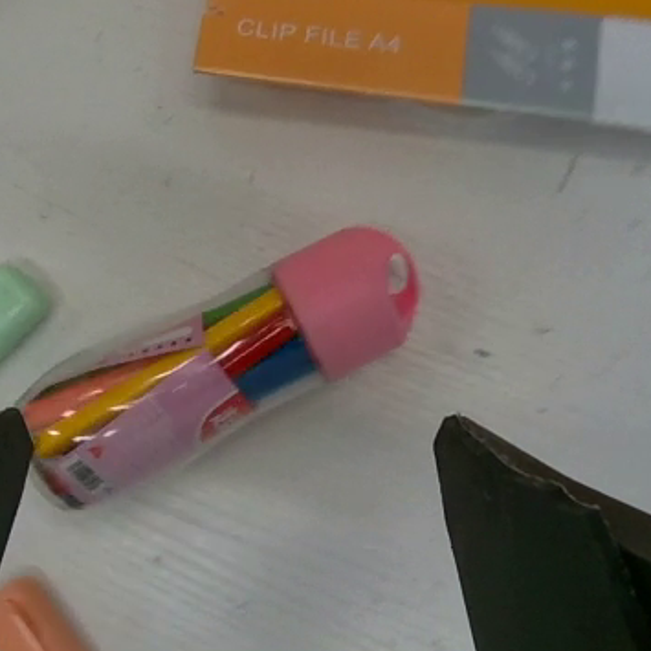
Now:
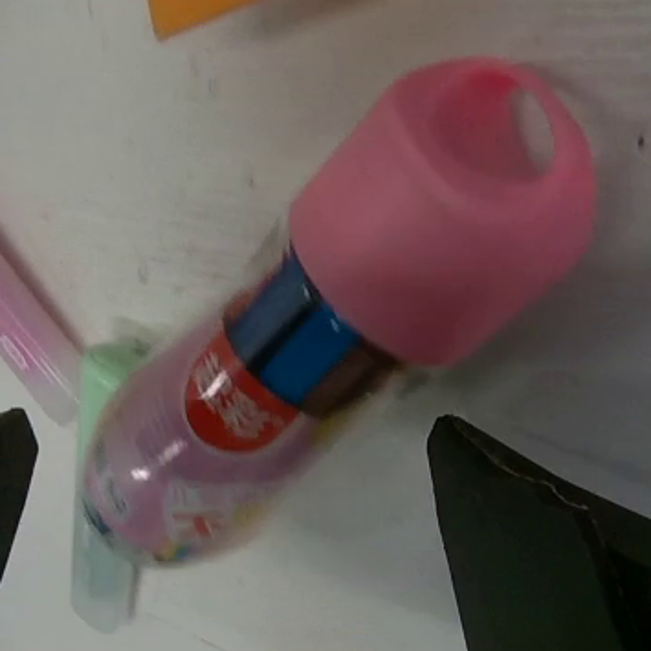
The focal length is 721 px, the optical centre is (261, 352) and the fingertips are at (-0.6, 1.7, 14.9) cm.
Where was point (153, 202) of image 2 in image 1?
[82, 170]
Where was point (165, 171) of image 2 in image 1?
[104, 154]
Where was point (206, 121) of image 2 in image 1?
[151, 136]
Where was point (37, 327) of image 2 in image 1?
out of view
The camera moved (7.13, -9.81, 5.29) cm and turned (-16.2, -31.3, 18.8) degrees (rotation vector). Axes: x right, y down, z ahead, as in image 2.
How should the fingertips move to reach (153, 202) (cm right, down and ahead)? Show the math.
Match in image 1: (82, 170)
Lens distortion: small
Without the rotation = (82, 170) rotated by (16.2, 31.3, -18.8) degrees = (391, -59)
Shift in y = -59 - 202 = -261 px
Pixels from centre = -59 - 352 = -411 px
Depth = (focal length × move down - pixels from centre × move ahead) / shift = (721 × (-9.81) - (-411) × 5.29) / (-261) = (-7073.01 - (-2174.19)) / (-261) = -4898.82 / (-261) = 18.8 cm
Right of the camera = (x - centre x) × depth / focal length = (153 - 261) × 18.8 / 721 = -2.8 cm
Down from the camera = (y - centre y) × depth / focal length = (202 - 352) × 18.8 / 721 = -3.9 cm
From the fingertips = (right, down, depth) - fingertips = (-2.8, -3.9, 18.8) - (-0.6, 1.7, 14.9) = (-2.2, -5.6, 3.9) cm
Between the fingers? no
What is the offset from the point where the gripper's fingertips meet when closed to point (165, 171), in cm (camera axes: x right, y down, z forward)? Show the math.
Match in image 1: (104, 154)
Lens distortion: small
Without the rotation = (104, 154) rotated by (16.2, 31.3, -18.8) degrees = (407, -91)
Shift in y = -91 - 171 = -262 px
Pixels from centre = -91 - 352 = -443 px
Depth = (focal length × move down - pixels from centre × move ahead) / shift = (721 × (-9.81) - (-443) × 5.29) / (-262) = (-7073.01 - (-2343.47)) / (-262) = -4729.54 / (-262) = 18.1 cm
Right of the camera = (x - centre x) × depth / focal length = (165 - 261) × 18.1 / 721 = -2.4 cm
Down from the camera = (y - centre y) × depth / focal length = (171 - 352) × 18.1 / 721 = -4.5 cm
From the fingertips = (right, down, depth) - fingertips = (-2.4, -4.5, 18.1) - (-0.6, 1.7, 14.9) = (-1.8, -6.2, 3.2) cm
Between the fingers? no
